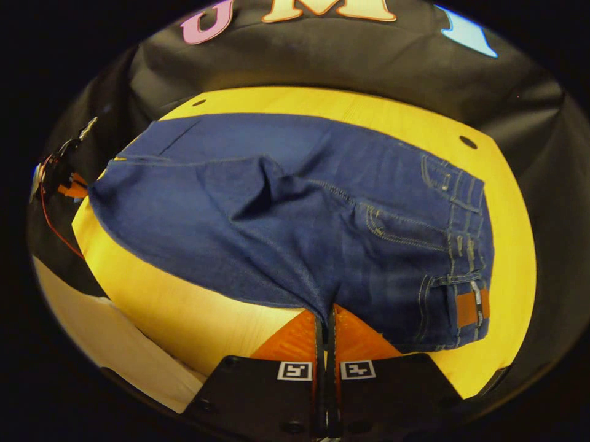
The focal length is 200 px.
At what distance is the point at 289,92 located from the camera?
0.490 metres

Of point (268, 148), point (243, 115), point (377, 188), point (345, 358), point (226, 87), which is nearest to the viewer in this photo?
point (345, 358)

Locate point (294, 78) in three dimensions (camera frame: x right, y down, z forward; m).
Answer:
(-0.025, -0.509, 0.476)

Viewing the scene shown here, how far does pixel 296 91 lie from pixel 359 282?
61.2 cm

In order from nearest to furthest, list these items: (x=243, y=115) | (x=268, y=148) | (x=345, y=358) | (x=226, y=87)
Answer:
(x=345, y=358)
(x=268, y=148)
(x=243, y=115)
(x=226, y=87)

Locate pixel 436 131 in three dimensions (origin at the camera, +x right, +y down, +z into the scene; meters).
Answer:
(0.323, -0.251, 0.338)

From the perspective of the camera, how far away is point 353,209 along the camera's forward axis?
0.719ft

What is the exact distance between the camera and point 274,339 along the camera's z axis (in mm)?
96

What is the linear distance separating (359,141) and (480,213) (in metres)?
0.244

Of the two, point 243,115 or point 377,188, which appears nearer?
point 377,188

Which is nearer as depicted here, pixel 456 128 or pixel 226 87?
pixel 456 128

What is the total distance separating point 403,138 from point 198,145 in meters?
0.412

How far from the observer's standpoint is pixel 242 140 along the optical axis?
326mm

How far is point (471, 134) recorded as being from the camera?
0.333 meters

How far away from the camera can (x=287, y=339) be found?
0.311 ft

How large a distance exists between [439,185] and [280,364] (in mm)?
314

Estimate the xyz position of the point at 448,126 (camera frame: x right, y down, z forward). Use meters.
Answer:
(0.394, -0.298, 0.351)

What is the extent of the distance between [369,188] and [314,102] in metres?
0.364

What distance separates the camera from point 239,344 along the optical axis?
0.159 m

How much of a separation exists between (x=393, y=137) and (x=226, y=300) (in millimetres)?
388

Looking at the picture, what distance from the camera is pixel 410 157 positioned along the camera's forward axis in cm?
27.4

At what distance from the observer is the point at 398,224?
20.4cm
